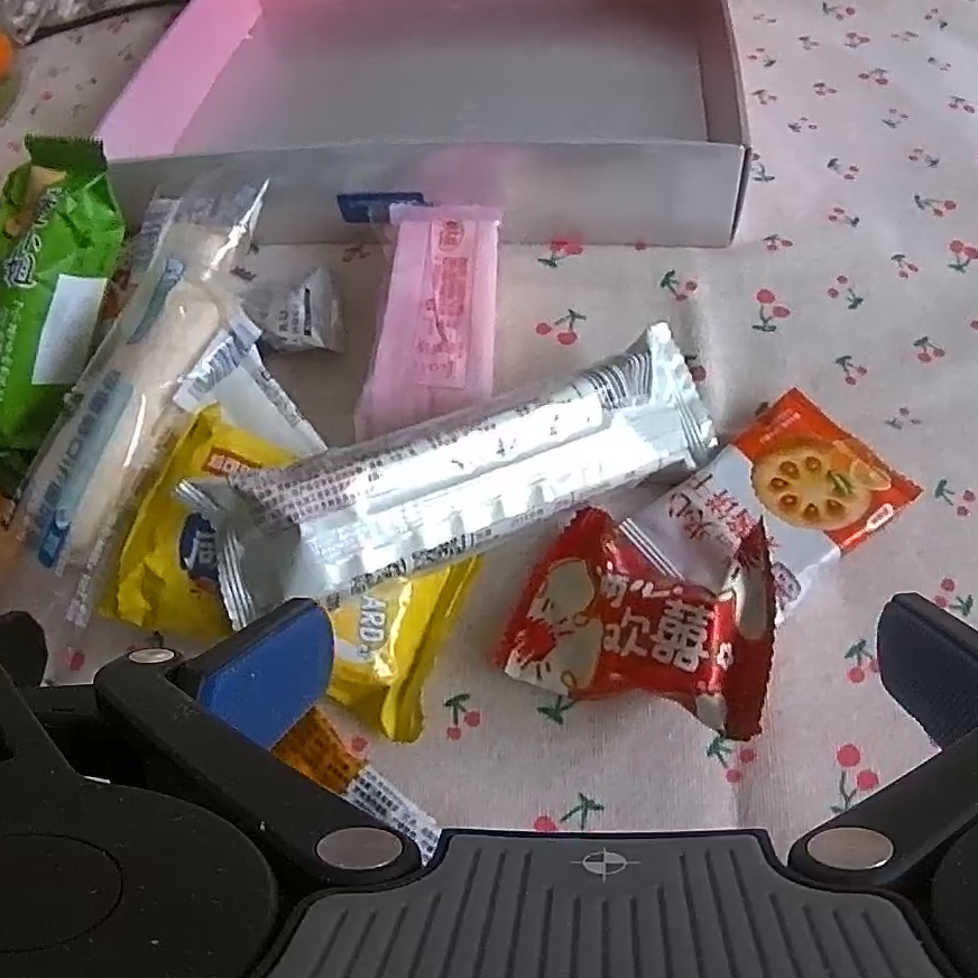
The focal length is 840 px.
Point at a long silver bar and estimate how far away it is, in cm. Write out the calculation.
Location: (461, 463)
Endpoints: (434, 419), (479, 552)
Apparent size = √((479 − 434)² + (552 − 419)²) = 140 px
Physical size ≈ 3.3 cm
Depth = focal length × physical size / apparent size = 840 × 3.3 / 140 = 19.8 cm
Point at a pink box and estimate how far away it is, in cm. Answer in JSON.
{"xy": [483, 76], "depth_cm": 35.9}
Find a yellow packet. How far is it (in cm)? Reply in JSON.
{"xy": [404, 652], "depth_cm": 19.8}
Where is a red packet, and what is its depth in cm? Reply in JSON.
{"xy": [646, 620], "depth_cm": 18.4}
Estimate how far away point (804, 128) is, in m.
0.34
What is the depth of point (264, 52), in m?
0.38
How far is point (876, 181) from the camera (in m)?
0.32
